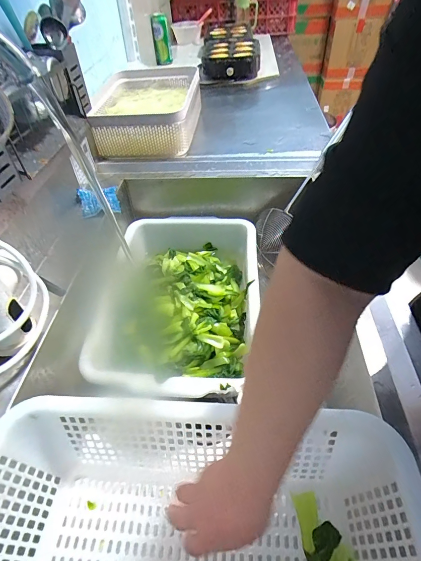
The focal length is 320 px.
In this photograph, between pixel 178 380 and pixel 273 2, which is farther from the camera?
pixel 273 2

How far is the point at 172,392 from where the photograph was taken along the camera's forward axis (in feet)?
1.612

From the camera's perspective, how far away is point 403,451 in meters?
0.322

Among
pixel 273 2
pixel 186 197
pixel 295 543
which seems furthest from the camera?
pixel 273 2

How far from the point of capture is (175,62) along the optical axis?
1987 mm

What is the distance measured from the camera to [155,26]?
1802mm

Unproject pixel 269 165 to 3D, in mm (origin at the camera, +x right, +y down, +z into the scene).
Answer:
(139, -272, 759)

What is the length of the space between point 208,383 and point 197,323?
0.428ft

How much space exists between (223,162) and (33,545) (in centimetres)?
75.8

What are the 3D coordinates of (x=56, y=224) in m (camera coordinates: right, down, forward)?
(-0.299, -0.108, 0.620)

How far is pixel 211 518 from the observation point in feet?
1.033

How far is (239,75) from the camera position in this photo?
51.59 inches

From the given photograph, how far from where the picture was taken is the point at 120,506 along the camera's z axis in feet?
1.339

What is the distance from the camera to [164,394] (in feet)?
1.617

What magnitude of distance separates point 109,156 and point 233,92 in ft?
2.399

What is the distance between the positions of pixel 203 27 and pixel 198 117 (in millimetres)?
1856

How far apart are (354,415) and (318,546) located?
154mm

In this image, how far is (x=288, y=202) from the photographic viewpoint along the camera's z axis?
726 millimetres

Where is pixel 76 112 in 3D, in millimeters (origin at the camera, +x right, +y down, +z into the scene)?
(-272, -343, 652)

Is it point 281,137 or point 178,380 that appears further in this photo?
point 281,137

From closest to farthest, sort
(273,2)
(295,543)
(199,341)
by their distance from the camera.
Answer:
1. (295,543)
2. (199,341)
3. (273,2)

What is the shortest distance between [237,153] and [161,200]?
0.231 meters

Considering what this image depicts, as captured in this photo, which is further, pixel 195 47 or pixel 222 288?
pixel 195 47
